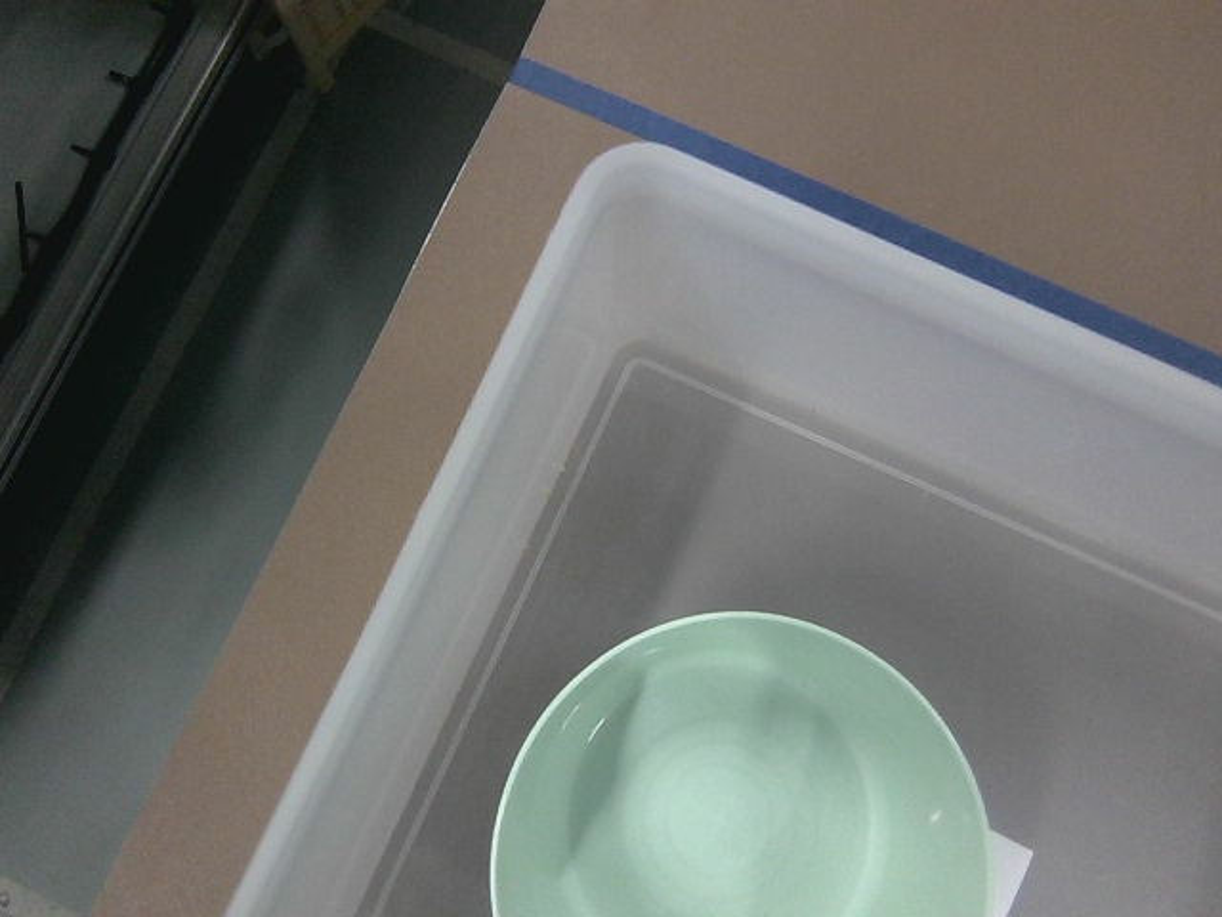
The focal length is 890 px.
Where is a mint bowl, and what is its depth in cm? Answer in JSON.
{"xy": [745, 772], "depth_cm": 25.6}
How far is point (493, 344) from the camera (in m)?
0.275
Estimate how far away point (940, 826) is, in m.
0.226
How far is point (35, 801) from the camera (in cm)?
105.6
